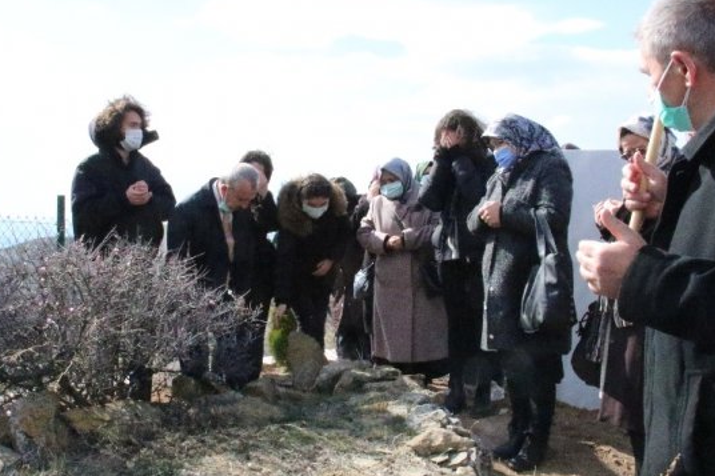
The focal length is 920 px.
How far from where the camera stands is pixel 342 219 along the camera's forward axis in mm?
6687

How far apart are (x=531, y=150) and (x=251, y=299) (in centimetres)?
215

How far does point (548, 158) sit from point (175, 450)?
2.56 m

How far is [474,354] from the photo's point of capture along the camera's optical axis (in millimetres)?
6413

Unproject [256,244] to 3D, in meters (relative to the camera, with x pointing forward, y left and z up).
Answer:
(6.21, 0.68, -0.05)

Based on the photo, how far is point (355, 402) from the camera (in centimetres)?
529

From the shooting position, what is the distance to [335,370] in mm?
5685

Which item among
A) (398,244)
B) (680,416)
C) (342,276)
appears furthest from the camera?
(342,276)

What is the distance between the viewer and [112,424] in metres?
4.21

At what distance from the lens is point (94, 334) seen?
13.9 feet

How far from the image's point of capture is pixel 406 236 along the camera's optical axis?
6.47 metres

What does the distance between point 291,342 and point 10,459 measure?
244 cm

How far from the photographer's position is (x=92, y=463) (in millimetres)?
3929

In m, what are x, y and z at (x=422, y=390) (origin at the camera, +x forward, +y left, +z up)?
(5.56, -0.38, -0.91)

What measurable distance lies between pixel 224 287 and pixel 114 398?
1079 mm

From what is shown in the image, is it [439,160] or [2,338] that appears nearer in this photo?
[2,338]

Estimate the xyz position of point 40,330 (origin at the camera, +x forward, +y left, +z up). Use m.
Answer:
(4.30, 1.50, -0.44)

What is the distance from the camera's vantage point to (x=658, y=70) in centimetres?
220

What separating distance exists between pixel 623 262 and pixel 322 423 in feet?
9.83

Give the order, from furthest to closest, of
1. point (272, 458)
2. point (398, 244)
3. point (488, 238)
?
point (398, 244)
point (488, 238)
point (272, 458)

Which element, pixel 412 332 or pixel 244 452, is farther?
pixel 412 332

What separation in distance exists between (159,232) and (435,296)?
201cm

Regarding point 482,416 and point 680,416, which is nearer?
point 680,416
